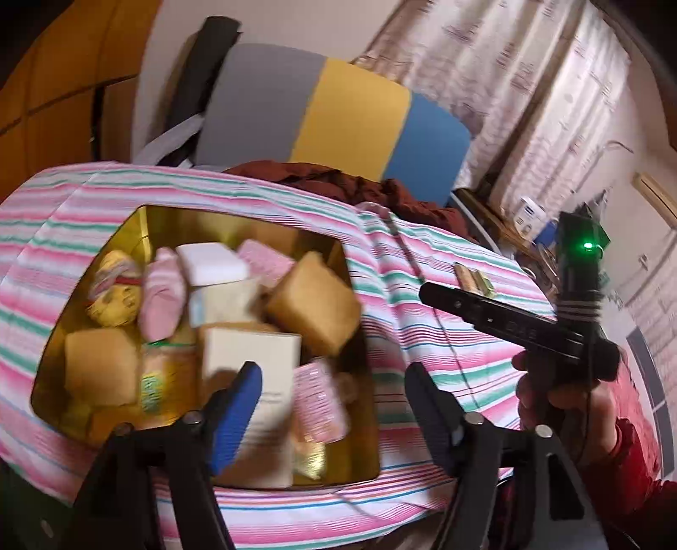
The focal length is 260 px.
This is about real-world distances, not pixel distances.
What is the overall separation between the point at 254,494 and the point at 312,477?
0.049 m

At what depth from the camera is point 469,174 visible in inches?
47.67

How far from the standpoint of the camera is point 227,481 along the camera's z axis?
10.3cm

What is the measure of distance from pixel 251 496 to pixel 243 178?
0.503m

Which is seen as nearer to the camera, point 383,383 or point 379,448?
point 379,448

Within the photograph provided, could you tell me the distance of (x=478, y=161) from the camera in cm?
113.3

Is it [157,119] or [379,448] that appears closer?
[379,448]

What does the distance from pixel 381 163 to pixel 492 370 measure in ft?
2.888

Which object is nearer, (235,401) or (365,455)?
(235,401)

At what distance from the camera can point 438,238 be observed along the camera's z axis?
58.3cm

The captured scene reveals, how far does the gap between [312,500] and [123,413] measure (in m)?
0.165

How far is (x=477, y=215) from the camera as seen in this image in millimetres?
1136

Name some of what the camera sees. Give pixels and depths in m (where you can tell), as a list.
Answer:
- white box (255, 356)
- sponges (313, 303): 0.203 m
- gold tin (360, 423): 0.191 m
- pink sock (163, 292): 0.189 m

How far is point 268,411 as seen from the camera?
12.5 centimetres

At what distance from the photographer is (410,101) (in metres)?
0.806

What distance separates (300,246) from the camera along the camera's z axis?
1.066 ft

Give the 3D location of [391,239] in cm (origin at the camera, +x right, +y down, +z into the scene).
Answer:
(11.2, -10.7, 48.3)

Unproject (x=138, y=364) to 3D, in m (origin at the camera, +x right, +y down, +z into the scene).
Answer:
(-0.153, 0.054, 0.157)
